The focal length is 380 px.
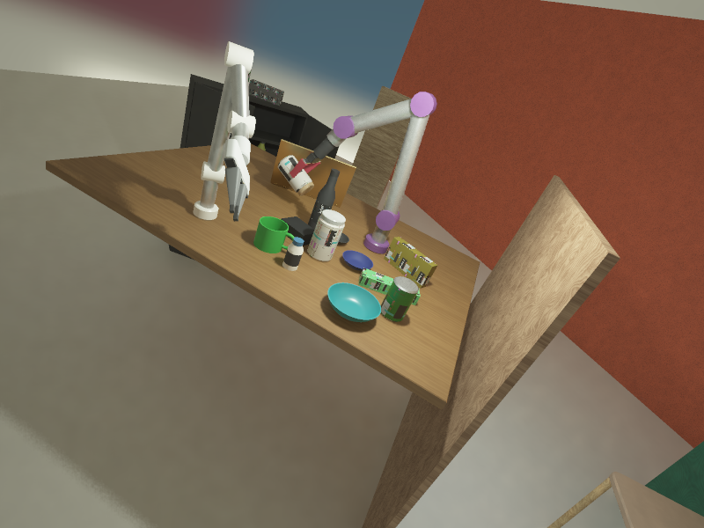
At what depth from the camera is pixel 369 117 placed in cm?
122.9

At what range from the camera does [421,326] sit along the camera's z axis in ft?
3.558

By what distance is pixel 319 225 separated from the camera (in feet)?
3.732

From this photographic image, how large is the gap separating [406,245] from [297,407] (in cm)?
96.5

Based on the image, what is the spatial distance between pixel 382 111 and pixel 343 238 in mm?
445

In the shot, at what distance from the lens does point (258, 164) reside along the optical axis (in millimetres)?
1718

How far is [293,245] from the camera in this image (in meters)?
1.052

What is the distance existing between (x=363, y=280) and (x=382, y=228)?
276 mm

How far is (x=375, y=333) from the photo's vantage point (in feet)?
3.208

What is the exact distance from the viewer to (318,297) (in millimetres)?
1020

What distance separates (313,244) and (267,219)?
15.9 cm

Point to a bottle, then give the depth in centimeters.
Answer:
(324,198), 127.0 centimeters

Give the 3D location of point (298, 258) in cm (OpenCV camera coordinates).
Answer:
(-15.1, -1.6, 106.8)

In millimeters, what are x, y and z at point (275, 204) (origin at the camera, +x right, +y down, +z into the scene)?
(-287, -224, 1422)

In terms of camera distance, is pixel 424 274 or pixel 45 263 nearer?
pixel 424 274

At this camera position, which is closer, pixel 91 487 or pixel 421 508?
pixel 91 487

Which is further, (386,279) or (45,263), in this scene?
(45,263)

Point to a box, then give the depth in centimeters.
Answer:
(299,229), 122.4 centimeters

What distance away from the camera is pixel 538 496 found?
1.823m
